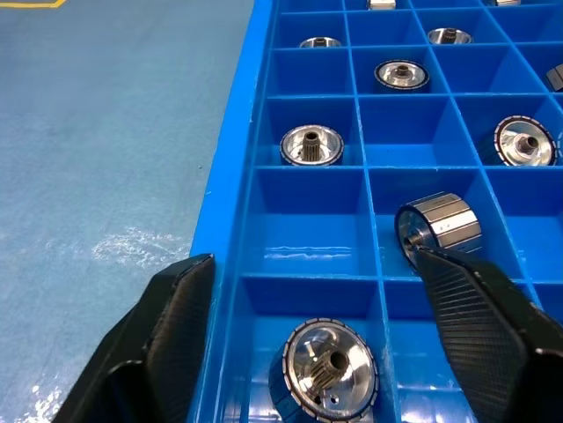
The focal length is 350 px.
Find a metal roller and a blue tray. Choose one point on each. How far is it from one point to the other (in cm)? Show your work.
Metal roller: at (323, 379), depth ≈ 11.9 cm
Blue tray: at (300, 238), depth ≈ 18.4 cm
Gap in the image plane ≈ 4.4 cm
Depth gap = 18.4 - 11.9 = 6.5 cm
Distance = sqrt(gap in the image plane^2 + depth gap^2) = sqrt(4.4^2 + 6.5^2) = 7.8 cm
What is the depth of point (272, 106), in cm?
20.0
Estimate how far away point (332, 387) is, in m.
0.118
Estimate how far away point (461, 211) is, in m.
0.150
